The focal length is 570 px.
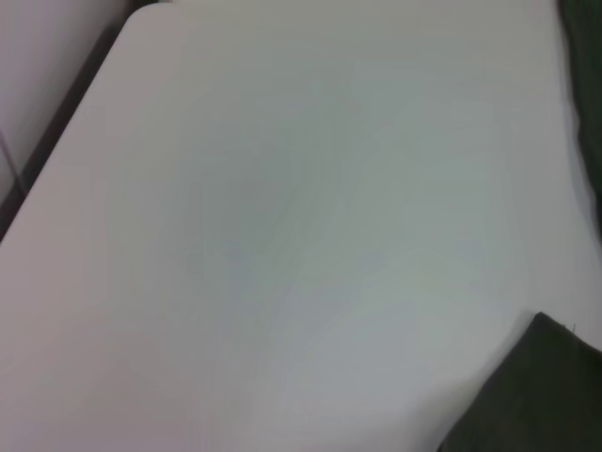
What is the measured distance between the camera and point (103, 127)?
15.95 inches

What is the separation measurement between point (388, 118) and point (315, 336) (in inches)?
6.86

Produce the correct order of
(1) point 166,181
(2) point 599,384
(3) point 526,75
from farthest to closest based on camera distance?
(3) point 526,75 → (1) point 166,181 → (2) point 599,384

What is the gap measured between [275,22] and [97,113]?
0.533 ft

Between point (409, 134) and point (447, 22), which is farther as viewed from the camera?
point (447, 22)

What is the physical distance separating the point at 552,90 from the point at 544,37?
5.6 cm

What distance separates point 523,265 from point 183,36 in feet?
1.01

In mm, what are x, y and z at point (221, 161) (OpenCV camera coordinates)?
(-49, -46, 388)

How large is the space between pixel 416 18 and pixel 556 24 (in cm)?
11.9

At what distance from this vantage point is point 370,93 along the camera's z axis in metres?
0.42

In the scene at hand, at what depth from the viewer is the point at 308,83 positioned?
42.7 centimetres

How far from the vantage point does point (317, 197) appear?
1.187 ft

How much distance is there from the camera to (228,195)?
0.37 m

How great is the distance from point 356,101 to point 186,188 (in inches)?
5.51

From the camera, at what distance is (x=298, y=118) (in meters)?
0.41

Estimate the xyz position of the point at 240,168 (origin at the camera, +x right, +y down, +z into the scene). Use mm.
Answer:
(-36, -41, 384)

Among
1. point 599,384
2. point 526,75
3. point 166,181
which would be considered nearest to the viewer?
point 599,384

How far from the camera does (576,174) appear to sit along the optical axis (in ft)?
1.30

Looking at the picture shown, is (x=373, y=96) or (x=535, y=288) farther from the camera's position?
(x=373, y=96)

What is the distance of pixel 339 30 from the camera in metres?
0.46

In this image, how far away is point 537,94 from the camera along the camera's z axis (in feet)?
1.43

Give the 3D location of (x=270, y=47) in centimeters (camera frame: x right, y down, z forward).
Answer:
(-1.9, -14.3, 45.3)
